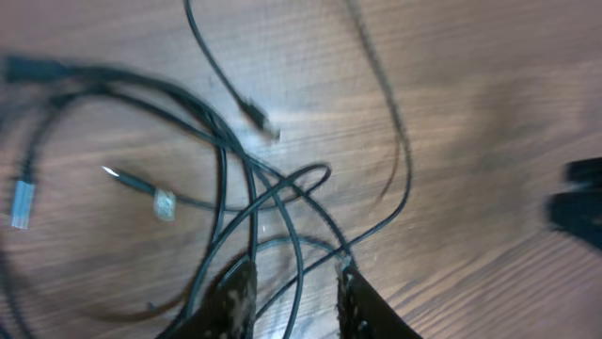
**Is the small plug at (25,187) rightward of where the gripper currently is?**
No

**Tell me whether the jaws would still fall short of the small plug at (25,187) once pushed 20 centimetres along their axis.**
No

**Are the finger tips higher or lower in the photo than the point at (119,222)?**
Lower

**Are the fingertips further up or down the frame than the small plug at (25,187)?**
Down

